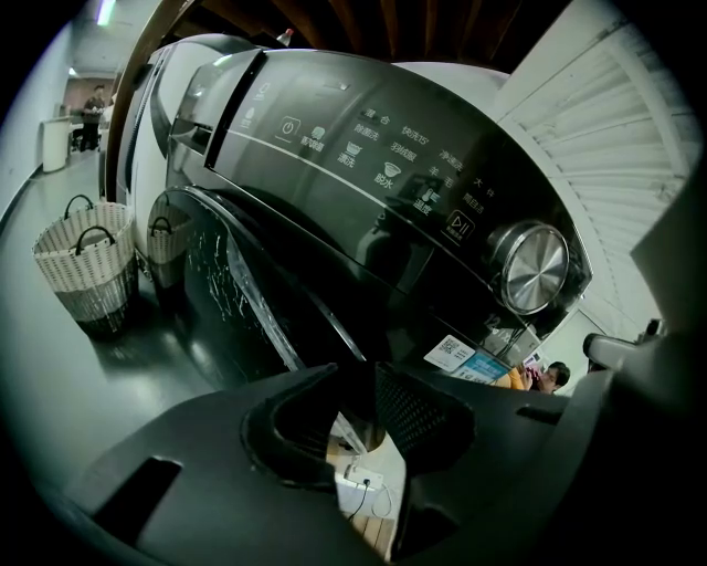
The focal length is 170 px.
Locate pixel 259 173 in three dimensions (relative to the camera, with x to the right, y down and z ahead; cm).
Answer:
(-7.5, -8.6, 10.7)

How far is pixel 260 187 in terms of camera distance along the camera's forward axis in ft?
0.365

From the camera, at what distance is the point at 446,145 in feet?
0.247

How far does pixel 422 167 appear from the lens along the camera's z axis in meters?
0.084

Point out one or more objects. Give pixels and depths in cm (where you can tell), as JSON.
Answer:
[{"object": "machine", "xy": [365, 166], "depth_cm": 9.0}, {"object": "glossy dark door", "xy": [254, 299]}, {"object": "power strip", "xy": [361, 478]}]

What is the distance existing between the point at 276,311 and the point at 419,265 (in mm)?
101

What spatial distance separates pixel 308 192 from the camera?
10.5 centimetres

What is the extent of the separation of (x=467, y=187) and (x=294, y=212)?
0.117 m

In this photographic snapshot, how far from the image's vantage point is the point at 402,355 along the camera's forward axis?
5.58 inches

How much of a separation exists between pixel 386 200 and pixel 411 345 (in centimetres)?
11.6

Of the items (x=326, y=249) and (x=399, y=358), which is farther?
(x=399, y=358)

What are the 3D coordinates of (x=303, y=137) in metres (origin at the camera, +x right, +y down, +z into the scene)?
(-0.035, -0.099, 0.090)

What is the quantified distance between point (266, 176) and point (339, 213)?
6.8 cm

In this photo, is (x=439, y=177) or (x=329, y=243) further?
(x=329, y=243)

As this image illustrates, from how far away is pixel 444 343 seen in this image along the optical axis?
129 millimetres

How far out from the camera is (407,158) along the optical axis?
0.084 metres

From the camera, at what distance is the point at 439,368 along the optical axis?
141 mm

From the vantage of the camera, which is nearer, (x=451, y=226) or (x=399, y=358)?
(x=451, y=226)
